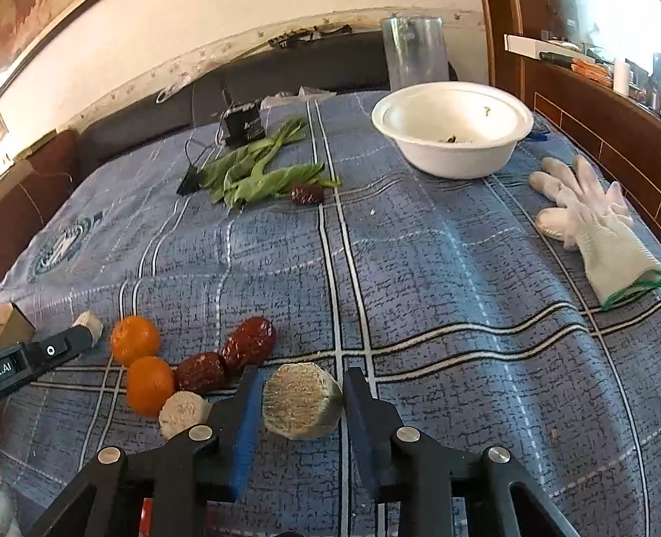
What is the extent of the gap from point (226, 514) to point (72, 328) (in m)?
0.15

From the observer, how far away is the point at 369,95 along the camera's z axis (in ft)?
1.50

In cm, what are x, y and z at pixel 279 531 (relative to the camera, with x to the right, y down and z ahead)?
(-1.8, 10.5, 8.9)

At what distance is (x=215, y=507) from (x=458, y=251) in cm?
19.0

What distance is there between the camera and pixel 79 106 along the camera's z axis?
3.881ft

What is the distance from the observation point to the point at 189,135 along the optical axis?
0.51 meters

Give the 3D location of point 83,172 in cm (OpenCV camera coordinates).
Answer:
(-131.6, -56.4, 121.8)

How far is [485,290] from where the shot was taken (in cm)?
16.1

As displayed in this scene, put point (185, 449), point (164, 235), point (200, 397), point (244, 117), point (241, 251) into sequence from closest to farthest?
1. point (185, 449)
2. point (200, 397)
3. point (241, 251)
4. point (164, 235)
5. point (244, 117)

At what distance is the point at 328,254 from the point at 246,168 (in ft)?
0.57

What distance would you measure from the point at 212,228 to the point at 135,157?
44.0 centimetres

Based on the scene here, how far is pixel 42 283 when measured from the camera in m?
0.26

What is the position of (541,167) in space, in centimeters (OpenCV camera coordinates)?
(20.9, -10.3, 24.0)

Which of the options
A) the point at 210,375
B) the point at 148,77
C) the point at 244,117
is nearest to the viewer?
the point at 210,375

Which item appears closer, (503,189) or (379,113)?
(503,189)

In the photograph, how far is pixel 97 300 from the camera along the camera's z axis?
7.58 inches

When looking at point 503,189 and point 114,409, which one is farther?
point 503,189

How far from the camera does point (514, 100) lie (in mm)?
226

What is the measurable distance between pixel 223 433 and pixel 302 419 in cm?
4.2

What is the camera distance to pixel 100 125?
1.15m

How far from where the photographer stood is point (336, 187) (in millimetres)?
262

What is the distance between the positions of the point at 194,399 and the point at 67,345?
0.362 feet

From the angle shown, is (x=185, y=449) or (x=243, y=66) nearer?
(x=185, y=449)
